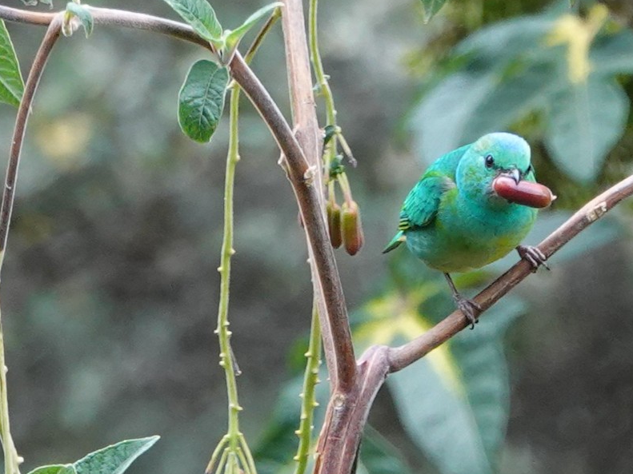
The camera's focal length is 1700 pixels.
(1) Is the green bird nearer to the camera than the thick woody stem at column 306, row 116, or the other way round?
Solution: The thick woody stem.
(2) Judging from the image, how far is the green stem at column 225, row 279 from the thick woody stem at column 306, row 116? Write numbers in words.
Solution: Eight centimetres.
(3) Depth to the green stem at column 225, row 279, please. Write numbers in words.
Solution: Sixty-three centimetres.
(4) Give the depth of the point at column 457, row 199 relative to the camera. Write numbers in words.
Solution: Seventy-five centimetres.
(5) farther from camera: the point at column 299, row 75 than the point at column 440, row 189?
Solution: No.
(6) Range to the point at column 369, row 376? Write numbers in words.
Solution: Fifty-eight centimetres.
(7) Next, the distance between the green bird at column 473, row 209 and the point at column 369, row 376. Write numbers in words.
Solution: Eighteen centimetres.
